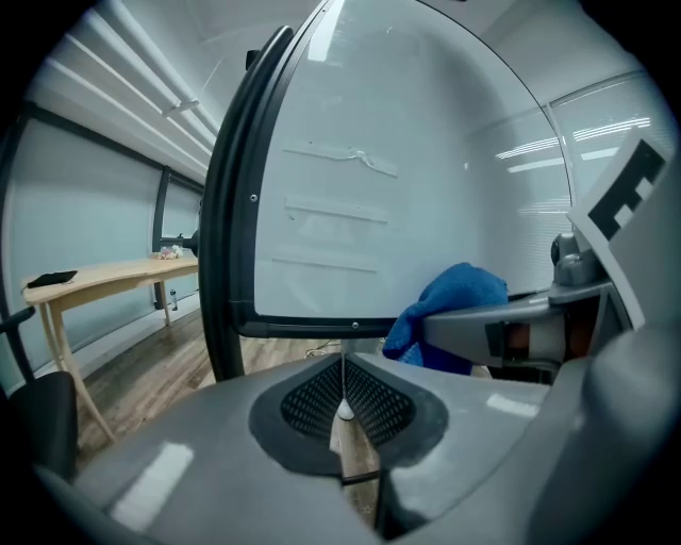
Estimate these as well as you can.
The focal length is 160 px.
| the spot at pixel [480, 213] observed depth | 148 mm. |
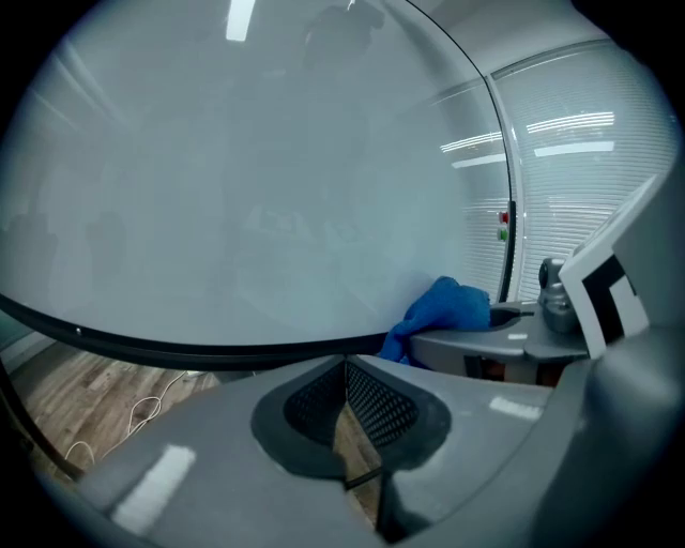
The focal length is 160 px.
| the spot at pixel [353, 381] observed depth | 92 mm. |
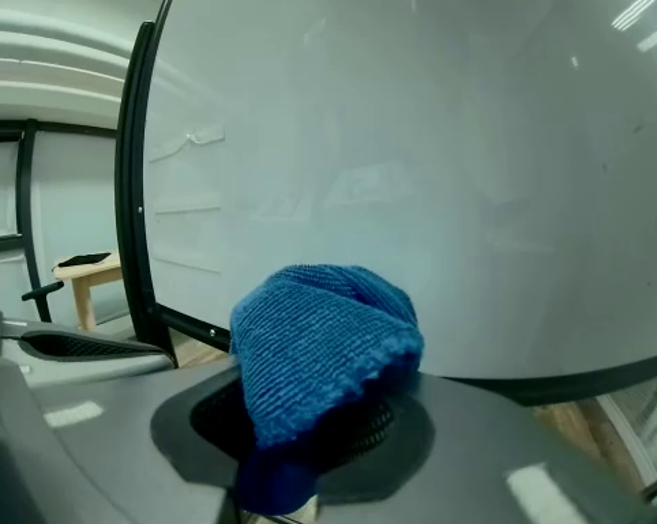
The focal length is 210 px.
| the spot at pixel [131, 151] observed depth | 122 mm. |
